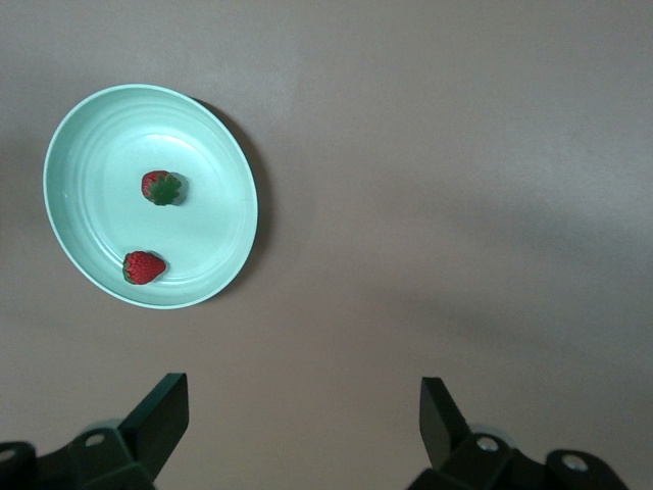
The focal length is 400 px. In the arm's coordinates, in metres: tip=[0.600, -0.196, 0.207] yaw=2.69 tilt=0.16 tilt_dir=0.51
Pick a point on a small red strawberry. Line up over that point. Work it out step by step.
Small red strawberry: pixel (141, 265)
Where the gripper would land: (339, 266)
Error right in the picture ~ -0.182 m
Error up in the picture ~ 0.006 m
Picture right, in the arm's axes = (cos(yaw), sin(yaw)) = (cos(2.69), sin(2.69)) = (-0.900, 0.436)
Picture up, in the arm's axes = (-sin(yaw), cos(yaw)) = (-0.436, -0.900)
Move = error right * picture right + error up * picture up = -0.182 * (-0.900, 0.436) + 0.006 * (-0.436, -0.900) = (0.161, -0.085) m
Goal = tip + move = (0.600, -0.196) + (0.161, -0.085) = (0.761, -0.281) m
Length of the move = sqrt(0.161**2 + (-0.085)**2) = 0.182 m
Lined up before the move (within 0.02 m)? 0.182 >= 0.02, so no
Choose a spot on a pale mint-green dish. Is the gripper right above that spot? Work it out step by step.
Pale mint-green dish: pixel (128, 132)
Where the gripper would land: (339, 266)
Error right in the picture ~ -0.187 m
Error up in the picture ~ 0.126 m
Picture right, in the arm's axes = (cos(yaw), sin(yaw)) = (cos(2.69), sin(2.69)) = (-0.900, 0.436)
Picture up, in the arm's axes = (-sin(yaw), cos(yaw)) = (-0.436, -0.900)
Move = error right * picture right + error up * picture up = -0.187 * (-0.900, 0.436) + 0.126 * (-0.436, -0.900) = (0.113, -0.195) m
Goal = tip + move = (0.600, -0.196) + (0.113, -0.195) = (0.713, -0.391) m
Length of the move = sqrt(0.113**2 + (-0.195)**2) = 0.225 m
Lined up (within 0.02 m)? 0.225 >= 0.02, so no
